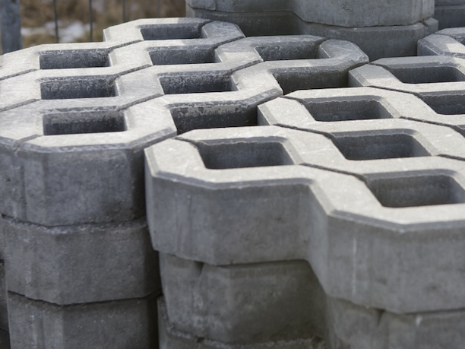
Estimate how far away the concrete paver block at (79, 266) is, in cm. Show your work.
Edges: (3, 260), (157, 264)
Actual size ~ 37.8 cm
Size in the image = sqrt((157 - 3)**2 + (264 - 260)**2) = 154 px
Focal length ~ 1030 px
Depth = focal length * actual size / size in the image = 1030 * 37.8 / 154 = 252.8 cm
